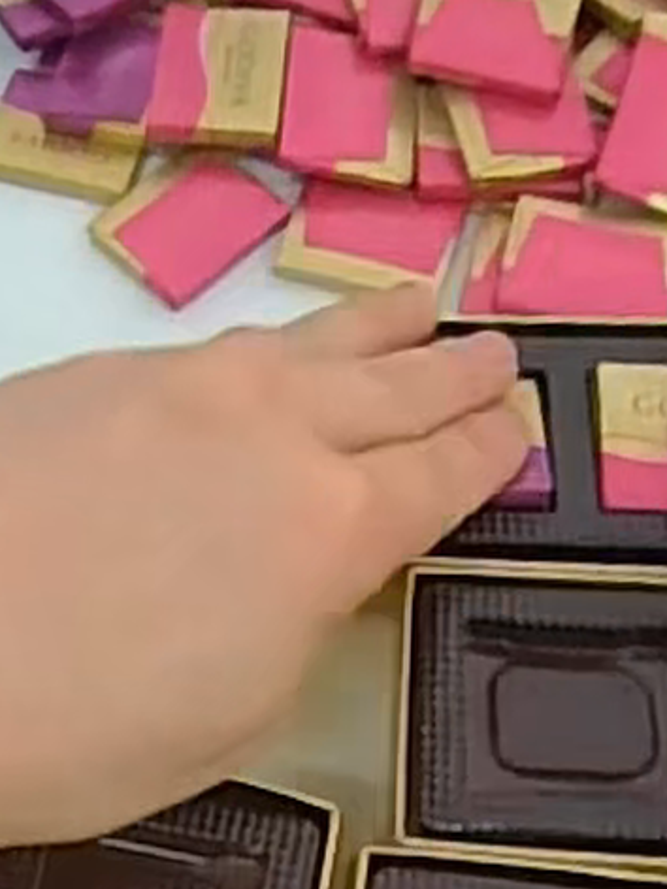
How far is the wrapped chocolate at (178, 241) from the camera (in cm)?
36.1
